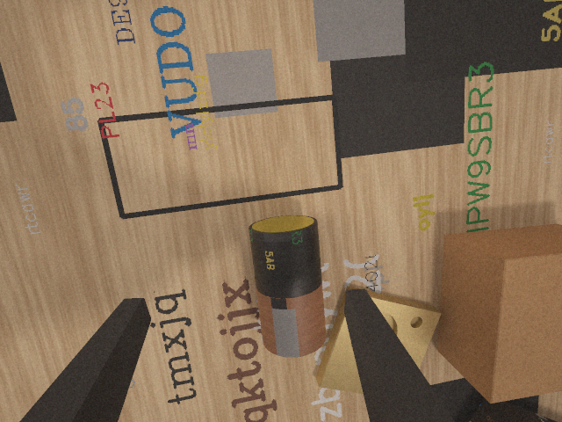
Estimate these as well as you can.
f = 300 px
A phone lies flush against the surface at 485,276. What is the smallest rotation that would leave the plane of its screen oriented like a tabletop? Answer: 90 degrees
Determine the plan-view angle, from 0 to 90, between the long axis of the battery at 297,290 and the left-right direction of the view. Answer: 84 degrees
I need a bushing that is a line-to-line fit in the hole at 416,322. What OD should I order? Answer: 0.7 centimeters
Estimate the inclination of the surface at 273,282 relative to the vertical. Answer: 58 degrees
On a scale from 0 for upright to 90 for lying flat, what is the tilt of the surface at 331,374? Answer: 90 degrees
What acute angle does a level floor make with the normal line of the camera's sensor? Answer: 76 degrees
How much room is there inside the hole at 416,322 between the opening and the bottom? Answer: 0.3 centimeters
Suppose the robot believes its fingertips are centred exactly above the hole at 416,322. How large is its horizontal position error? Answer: 10.8 centimeters
